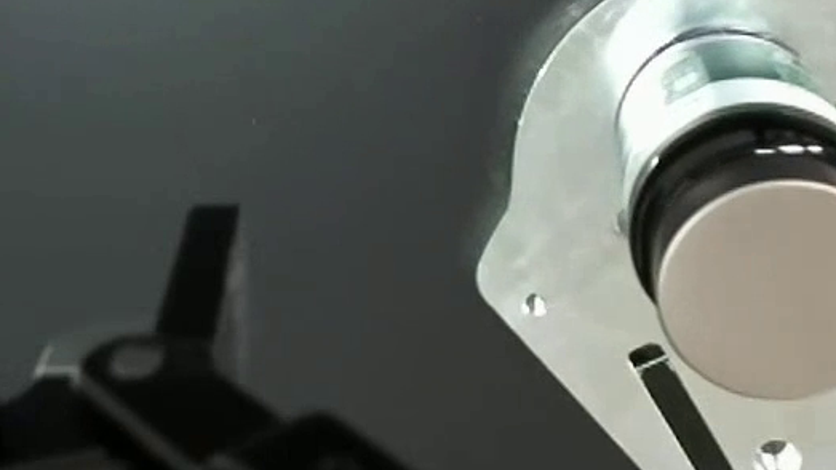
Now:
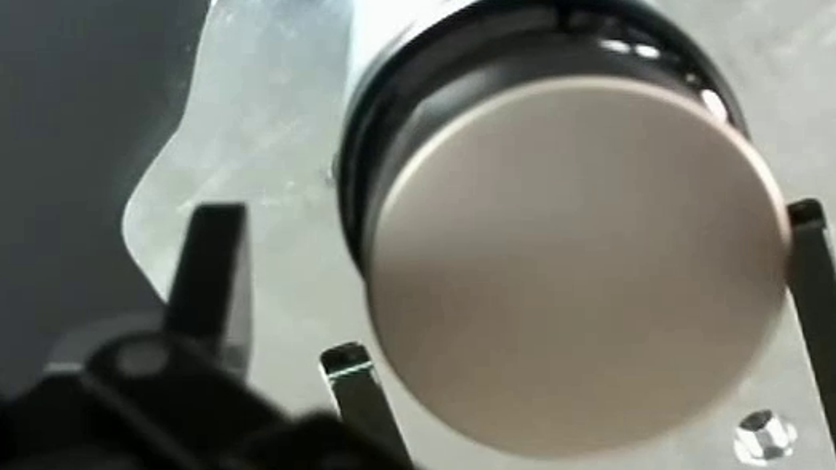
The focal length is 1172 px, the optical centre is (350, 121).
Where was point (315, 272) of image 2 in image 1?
[616, 297]
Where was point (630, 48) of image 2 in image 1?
[804, 149]
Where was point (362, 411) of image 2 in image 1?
[663, 389]
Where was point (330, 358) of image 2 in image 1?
[635, 356]
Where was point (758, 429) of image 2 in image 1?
out of view
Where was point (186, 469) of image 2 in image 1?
on the gripper
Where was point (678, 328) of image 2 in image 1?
out of view
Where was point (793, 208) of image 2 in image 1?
out of view
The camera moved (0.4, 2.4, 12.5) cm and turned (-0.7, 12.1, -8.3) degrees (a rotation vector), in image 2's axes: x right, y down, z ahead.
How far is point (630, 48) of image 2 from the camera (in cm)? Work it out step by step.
In image 1: (804, 149)
Lens distortion: small
Corrected for the turn = (804, 149) rotated by (0.7, -12.1, 8.3) degrees = (531, 178)
Disparity in y = 178 - 48 = 130 px
Pixels from centre = 178 - 121 = 57 px
Depth = (focal length * move down - pixels from centre * move ahead) / disparity = (1172 * 2.4 - 57 * 12.5) / 130 = (2812.8 - 712.5) / 130 = 2100.3 / 130 = 16.2 cm
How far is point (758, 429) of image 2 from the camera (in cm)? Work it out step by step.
In image 1: out of view, so can't triangulate
Depth by eye ≈ 29.4 cm
